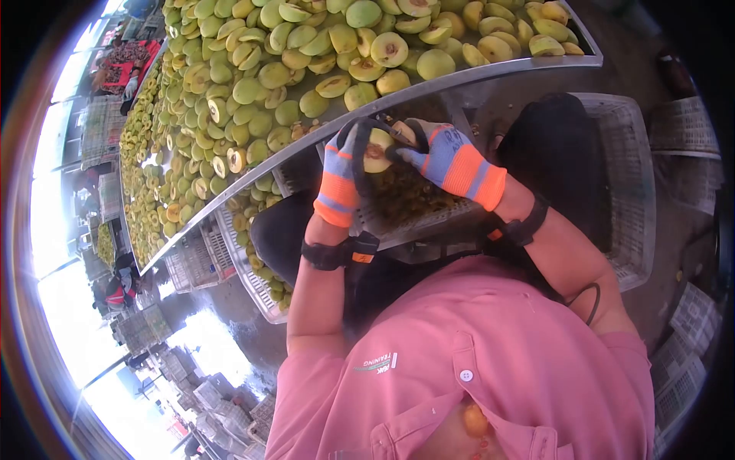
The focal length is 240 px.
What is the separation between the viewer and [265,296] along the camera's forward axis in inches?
32.43

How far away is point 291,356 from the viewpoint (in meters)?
0.286

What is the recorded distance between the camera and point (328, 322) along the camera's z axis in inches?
14.17

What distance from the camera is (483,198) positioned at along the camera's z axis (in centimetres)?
24.5

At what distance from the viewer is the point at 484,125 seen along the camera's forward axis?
0.651 m

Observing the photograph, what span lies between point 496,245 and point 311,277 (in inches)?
11.46

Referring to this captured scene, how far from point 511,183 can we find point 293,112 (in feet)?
1.315

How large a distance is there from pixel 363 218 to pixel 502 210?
45.0 centimetres

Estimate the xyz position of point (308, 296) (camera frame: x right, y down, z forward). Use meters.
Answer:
(-0.093, 0.076, 0.326)

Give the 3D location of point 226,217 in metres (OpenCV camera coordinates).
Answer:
(-0.561, -0.099, 0.771)

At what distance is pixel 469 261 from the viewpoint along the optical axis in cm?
35.5

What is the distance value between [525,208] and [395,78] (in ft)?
0.890

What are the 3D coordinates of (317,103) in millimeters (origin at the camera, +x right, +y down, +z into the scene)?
(-102, -255, 367)

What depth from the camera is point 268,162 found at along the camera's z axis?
406mm

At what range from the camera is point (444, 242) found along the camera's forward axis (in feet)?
2.566

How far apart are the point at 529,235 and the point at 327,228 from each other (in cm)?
24.9

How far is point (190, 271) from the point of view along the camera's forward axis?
1.045 metres
